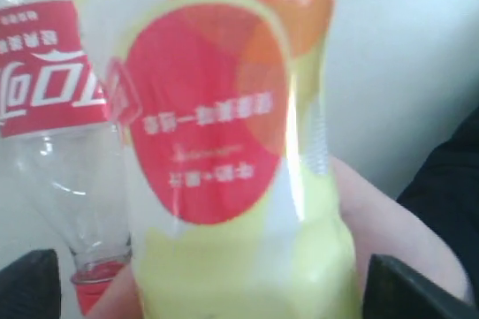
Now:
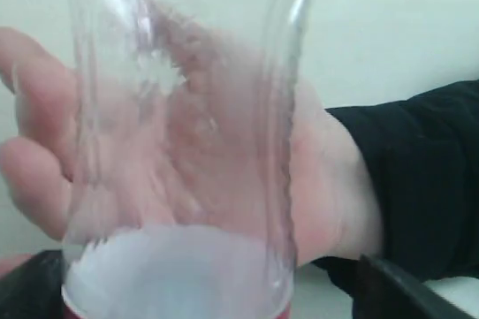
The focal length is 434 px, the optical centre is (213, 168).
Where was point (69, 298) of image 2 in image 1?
moved
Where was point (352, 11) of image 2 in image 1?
out of view
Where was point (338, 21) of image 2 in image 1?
out of view
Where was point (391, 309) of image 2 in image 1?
on the gripper
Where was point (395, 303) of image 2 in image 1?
on the gripper
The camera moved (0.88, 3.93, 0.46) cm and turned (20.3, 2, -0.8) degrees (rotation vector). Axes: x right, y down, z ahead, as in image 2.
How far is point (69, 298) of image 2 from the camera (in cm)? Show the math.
Same point in image 1: it moved, so can't triangulate
Estimated depth: about 9.5 cm
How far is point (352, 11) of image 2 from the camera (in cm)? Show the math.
Same point in image 1: out of view, so can't triangulate
Estimated depth: about 33.1 cm
